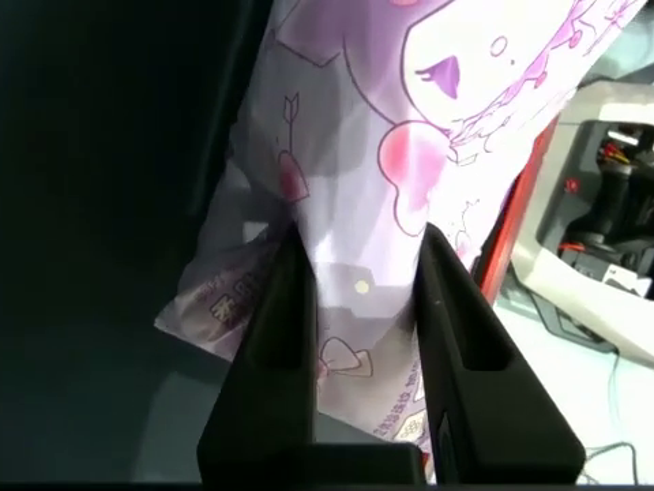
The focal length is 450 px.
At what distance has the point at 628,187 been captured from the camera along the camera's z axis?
2.638 ft

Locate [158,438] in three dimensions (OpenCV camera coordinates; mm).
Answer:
(-91, 105, 241)

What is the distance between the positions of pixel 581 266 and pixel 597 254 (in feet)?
0.12

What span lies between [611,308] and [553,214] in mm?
206

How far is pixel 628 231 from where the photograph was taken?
78.6cm

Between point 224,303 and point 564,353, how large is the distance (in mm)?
1089

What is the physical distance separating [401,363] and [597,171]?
90.4cm

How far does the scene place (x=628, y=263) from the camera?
0.81 meters

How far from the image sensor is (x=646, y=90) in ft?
2.63

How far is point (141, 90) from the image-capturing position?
0.22 metres

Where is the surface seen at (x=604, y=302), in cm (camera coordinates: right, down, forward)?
(52.0, 10.6, 83.2)

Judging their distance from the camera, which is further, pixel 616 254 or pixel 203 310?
pixel 616 254

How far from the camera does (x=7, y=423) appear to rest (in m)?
0.24

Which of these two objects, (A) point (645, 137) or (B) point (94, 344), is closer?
(B) point (94, 344)

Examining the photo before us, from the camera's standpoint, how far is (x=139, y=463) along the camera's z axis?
0.24m

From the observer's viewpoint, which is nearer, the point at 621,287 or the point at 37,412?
the point at 37,412

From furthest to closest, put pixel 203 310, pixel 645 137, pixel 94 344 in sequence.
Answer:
pixel 645 137
pixel 94 344
pixel 203 310

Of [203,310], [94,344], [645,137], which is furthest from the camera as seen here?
[645,137]

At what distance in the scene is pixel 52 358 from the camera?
23.3 centimetres

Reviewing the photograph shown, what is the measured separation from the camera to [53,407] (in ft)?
0.78

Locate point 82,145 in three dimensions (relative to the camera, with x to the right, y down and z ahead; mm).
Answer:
(-120, -49, 219)

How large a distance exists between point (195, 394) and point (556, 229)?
85.3 cm

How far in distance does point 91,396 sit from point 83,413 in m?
0.01
